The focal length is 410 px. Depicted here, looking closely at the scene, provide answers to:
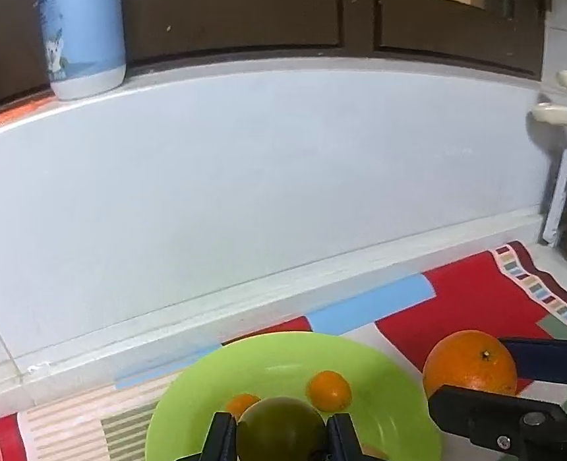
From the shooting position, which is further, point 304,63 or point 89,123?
point 304,63

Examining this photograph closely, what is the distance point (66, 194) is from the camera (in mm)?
262

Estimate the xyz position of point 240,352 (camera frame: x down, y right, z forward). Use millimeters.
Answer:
(106, -37, 340)

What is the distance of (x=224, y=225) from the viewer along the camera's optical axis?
1.098ft

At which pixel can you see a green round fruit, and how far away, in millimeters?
(283,438), 101 millimeters

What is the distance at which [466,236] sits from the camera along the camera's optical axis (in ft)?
1.56

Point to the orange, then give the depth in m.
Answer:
(471,366), 0.134 m

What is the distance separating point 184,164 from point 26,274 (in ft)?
0.48

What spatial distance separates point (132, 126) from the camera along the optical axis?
0.27 m

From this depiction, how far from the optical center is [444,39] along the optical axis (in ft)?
1.43

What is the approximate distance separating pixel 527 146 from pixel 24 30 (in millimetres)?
584

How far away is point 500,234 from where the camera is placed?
50.3 cm

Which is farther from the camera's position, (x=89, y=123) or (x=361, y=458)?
(x=89, y=123)

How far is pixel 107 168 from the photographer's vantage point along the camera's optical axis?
27.0cm

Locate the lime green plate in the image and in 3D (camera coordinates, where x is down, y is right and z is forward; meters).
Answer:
(391, 442), at (0.152, 0.082, 0.260)

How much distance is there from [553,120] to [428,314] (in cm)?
31.1

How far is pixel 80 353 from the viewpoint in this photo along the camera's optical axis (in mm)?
308

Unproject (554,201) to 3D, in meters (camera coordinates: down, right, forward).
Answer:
(-0.067, 0.406, 0.515)

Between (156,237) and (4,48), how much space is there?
0.21 metres
